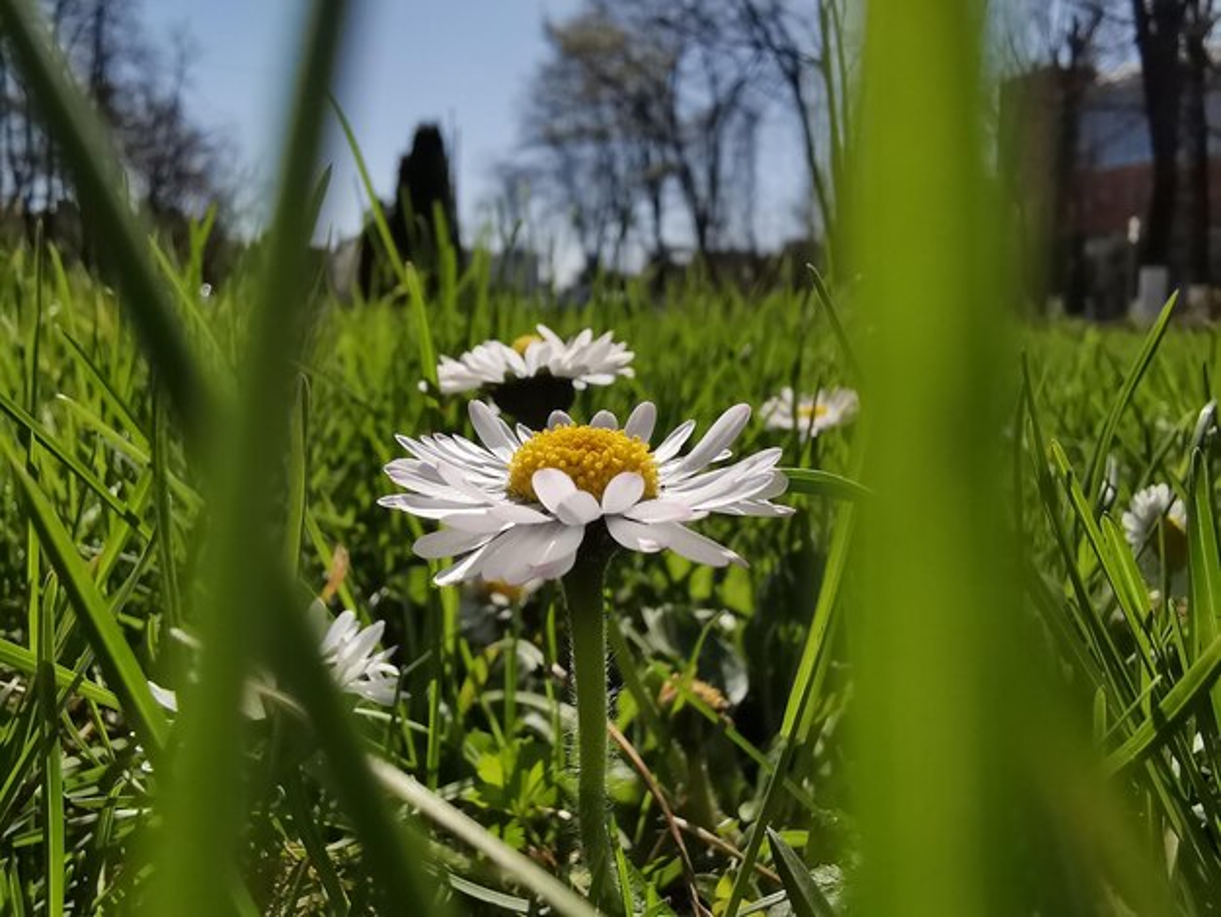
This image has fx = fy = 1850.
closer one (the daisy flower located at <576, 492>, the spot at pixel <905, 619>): spot at pixel <905, 619>
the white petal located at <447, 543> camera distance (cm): 11
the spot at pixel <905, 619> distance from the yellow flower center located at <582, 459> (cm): 6
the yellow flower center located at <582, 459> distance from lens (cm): 12
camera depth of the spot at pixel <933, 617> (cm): 5
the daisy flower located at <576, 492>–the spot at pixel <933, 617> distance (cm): 5
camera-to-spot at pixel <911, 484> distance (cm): 5
